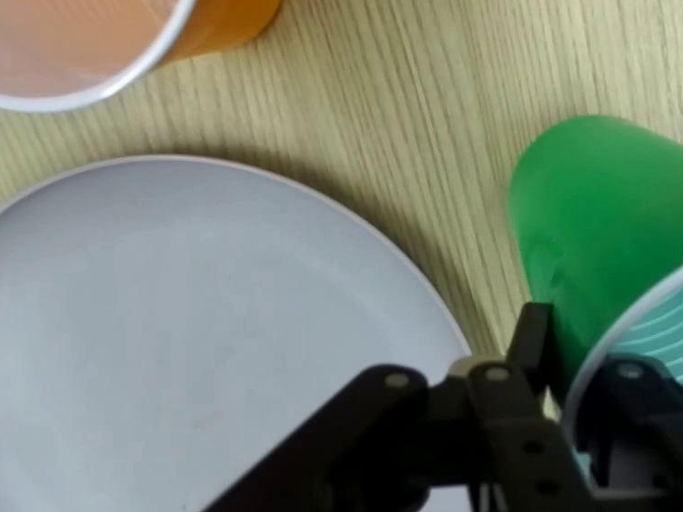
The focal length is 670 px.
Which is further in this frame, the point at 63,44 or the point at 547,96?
the point at 547,96

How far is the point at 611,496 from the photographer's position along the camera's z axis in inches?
3.67

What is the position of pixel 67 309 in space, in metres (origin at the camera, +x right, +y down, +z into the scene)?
(-0.121, 0.024, 0.314)

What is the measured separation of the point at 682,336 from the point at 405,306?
0.392 ft

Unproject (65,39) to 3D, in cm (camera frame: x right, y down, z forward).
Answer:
(-7.7, -6.1, 20.3)

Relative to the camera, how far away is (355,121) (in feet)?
0.890

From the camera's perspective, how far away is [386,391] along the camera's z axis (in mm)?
120

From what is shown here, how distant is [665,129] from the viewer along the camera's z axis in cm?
24.6

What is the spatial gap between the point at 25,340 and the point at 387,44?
20.9cm

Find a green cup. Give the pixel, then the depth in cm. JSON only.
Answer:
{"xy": [618, 198], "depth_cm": 15.4}

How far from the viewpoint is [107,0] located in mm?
243

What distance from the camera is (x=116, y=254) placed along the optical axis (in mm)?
303

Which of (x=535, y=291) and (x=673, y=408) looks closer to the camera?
(x=673, y=408)

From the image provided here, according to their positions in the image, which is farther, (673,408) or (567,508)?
(673,408)

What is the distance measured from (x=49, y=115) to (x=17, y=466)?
168mm

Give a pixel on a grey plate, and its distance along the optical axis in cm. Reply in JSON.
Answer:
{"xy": [191, 345], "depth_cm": 30.7}

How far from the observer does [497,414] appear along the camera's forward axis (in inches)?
4.28

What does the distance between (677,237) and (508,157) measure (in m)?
0.145

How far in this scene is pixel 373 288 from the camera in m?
0.281
